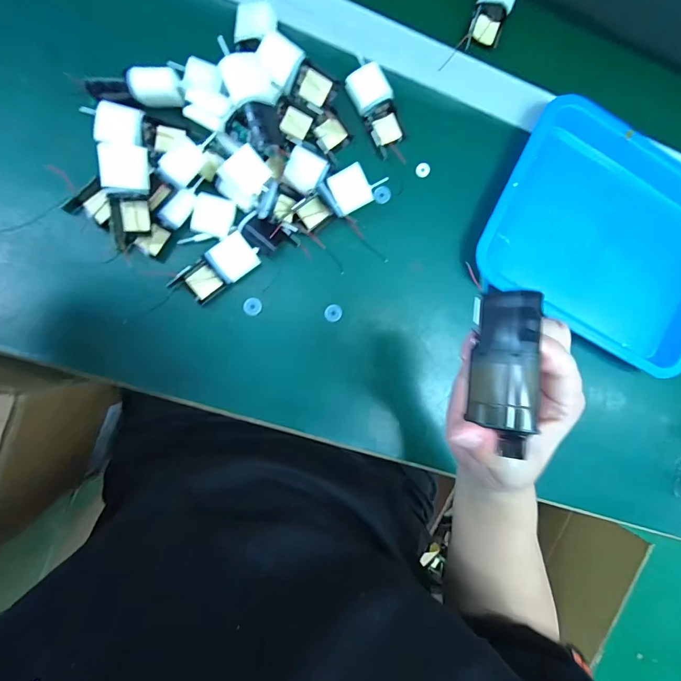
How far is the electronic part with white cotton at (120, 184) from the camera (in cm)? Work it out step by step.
Edge pixels: (116, 144), (125, 251)
Physical size ≈ 9.5 cm
Apparent size = sqrt((125 - 116)^2 + (251 - 144)^2) = 107 px
Focal length ≈ 390 px
Distance from the camera = focal length * physical size / apparent size = 390 * 9.5 / 107 = 34.6 cm
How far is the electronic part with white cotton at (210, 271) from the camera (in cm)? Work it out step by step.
Edge pixels: (170, 286), (240, 233)
Physical size ≈ 8.7 cm
Apparent size = sqrt((240 - 170)^2 + (286 - 233)^2) = 88 px
Distance from the camera = focal length * physical size / apparent size = 390 * 8.7 / 88 = 38.6 cm
